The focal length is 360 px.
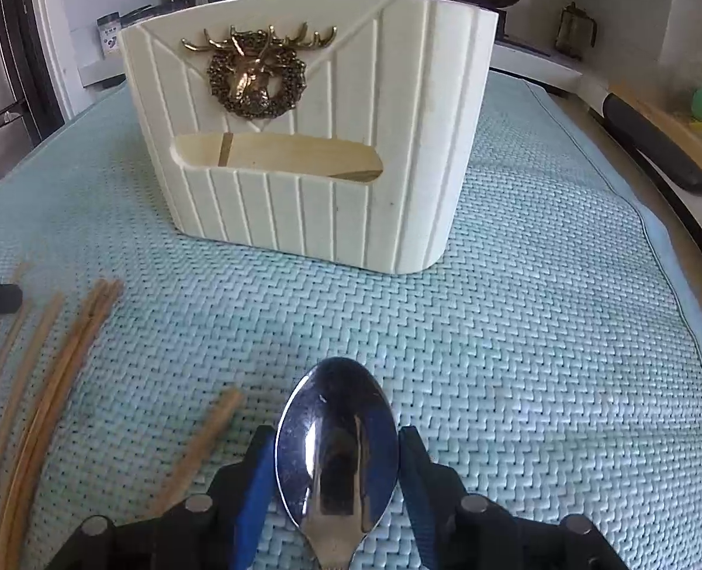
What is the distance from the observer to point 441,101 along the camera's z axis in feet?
0.350

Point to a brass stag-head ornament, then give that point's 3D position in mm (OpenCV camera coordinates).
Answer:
(256,73), at (-31, -75, 107)

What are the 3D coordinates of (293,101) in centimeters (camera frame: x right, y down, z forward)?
(-1.9, -6.6, 11.5)

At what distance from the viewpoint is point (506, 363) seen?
0.144m

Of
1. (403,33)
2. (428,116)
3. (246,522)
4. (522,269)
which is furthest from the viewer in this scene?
(522,269)

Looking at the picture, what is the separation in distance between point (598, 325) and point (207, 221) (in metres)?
0.217

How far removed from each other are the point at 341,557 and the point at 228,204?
0.156 metres

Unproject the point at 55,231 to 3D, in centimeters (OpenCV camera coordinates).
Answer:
(-22.4, -5.2, 20.5)

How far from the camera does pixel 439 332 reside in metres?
0.153

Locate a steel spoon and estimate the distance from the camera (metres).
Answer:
(338, 456), 0.102 metres

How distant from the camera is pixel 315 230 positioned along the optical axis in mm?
164

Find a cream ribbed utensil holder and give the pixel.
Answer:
(318,128)

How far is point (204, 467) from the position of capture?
0.109m

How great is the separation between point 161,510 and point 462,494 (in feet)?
0.331

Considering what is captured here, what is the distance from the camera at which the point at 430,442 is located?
0.121 meters

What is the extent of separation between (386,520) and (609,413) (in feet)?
0.377

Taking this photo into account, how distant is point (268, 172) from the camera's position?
146mm

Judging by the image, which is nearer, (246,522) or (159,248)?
(246,522)

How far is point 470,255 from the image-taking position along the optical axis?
18.9 cm

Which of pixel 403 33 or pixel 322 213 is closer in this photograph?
pixel 403 33
